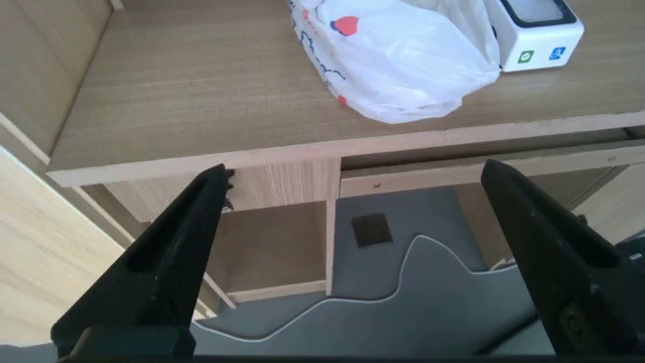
A string stretched from the bag located at 403,61 to the scanner located at 538,35 would measure 21.5 cm.
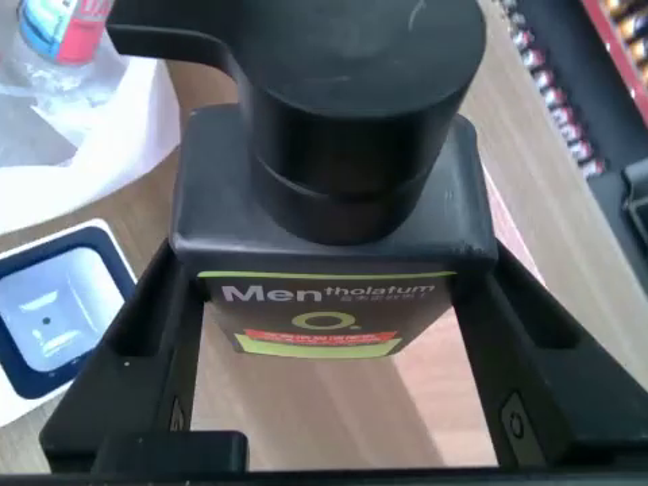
A string stretched from the black pump bottle located at 335,149 to the surface at 281,193 would measure 1.8 cm.
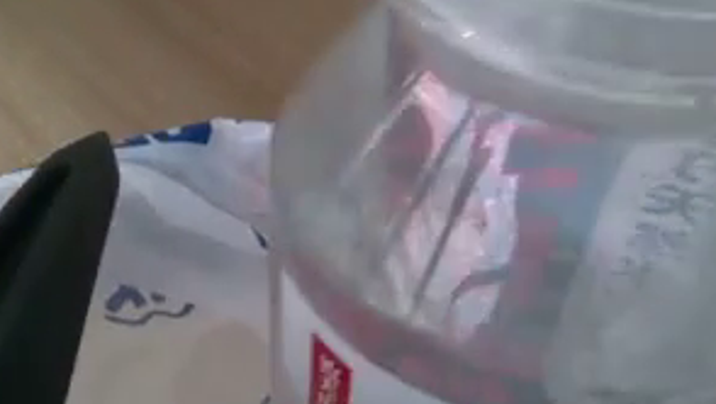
A string stretched from the surface at 47,13 to the surface at 198,96 would measure 8.0 cm.
